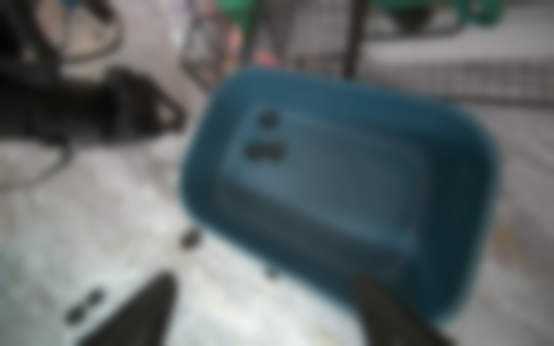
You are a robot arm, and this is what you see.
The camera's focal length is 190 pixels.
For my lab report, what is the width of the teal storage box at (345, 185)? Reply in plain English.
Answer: Measured across, the teal storage box at (345, 185) comes to 17.2 cm.
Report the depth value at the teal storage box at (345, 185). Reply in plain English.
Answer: The depth of the teal storage box at (345, 185) is 21.6 cm.
